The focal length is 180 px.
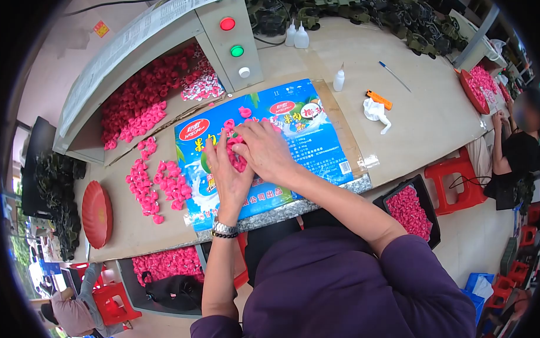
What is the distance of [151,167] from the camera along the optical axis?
1.451 feet

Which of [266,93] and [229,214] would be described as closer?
[229,214]

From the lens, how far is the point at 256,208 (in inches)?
15.27

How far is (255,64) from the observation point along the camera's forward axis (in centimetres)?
38.9

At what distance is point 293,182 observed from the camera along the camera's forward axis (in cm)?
30.7

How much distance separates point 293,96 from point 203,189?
32.2 cm

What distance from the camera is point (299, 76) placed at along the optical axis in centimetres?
45.8

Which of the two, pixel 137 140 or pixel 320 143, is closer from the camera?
pixel 320 143

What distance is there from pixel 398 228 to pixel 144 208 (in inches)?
23.03

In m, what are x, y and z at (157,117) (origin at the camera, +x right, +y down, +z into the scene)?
(-0.333, -0.156, 0.445)

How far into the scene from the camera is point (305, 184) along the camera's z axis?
0.30m

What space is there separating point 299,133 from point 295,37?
1.102 ft

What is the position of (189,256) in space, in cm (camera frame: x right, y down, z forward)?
(-29.3, 30.7, 54.8)

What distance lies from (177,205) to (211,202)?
0.09 m

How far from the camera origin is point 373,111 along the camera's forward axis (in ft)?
1.26

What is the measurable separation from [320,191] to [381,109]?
29.4 centimetres

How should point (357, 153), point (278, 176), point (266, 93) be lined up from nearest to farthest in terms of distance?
point (278, 176) < point (357, 153) < point (266, 93)

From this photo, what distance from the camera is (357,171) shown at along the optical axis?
1.248 ft

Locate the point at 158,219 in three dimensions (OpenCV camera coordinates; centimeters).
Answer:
(-28.9, 12.3, 38.9)

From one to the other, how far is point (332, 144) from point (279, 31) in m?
0.45

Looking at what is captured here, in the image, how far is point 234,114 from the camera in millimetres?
446

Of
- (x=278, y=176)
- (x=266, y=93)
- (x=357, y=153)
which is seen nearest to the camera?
(x=278, y=176)

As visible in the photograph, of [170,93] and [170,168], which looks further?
[170,93]
